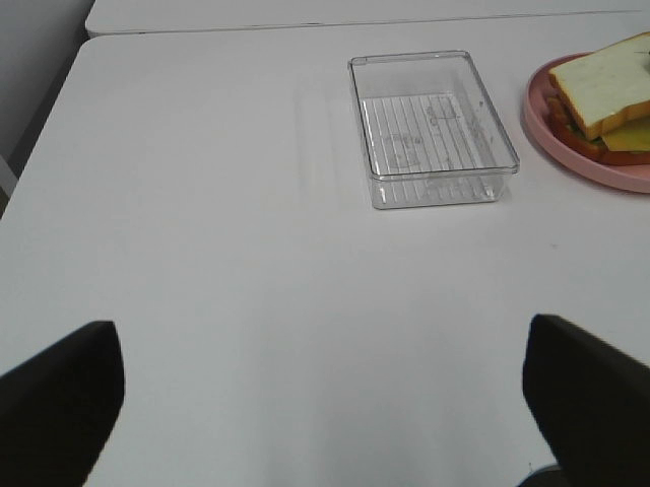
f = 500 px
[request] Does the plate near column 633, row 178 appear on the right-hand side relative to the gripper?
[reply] yes
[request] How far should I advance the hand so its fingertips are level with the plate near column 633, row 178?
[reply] ~33.6 cm
